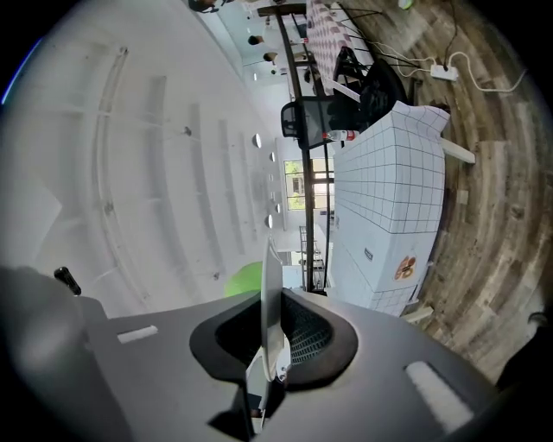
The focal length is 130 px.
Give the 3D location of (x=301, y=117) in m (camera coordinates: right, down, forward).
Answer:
(0.207, -0.910, 0.946)

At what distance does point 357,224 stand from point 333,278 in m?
0.732

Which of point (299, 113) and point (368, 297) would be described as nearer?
point (368, 297)

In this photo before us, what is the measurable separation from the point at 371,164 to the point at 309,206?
0.812 meters

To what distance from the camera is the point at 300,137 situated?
3.266 feet

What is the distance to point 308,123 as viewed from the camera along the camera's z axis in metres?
0.948

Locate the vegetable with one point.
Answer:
(244,279)

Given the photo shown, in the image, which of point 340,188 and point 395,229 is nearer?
point 395,229

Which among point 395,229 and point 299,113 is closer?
point 395,229

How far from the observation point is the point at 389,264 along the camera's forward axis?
1.426 feet

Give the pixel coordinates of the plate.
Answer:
[270,299]

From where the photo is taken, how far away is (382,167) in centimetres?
42.1

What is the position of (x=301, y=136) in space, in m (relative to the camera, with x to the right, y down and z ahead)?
(0.211, -0.734, 0.989)

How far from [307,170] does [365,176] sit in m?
0.714

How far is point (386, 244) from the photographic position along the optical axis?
1.414 ft

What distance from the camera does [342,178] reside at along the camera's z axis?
89.3 cm

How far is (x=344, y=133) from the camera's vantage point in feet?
2.145

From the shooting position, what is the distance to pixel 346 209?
88.0 cm

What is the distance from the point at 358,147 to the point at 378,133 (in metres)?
0.209
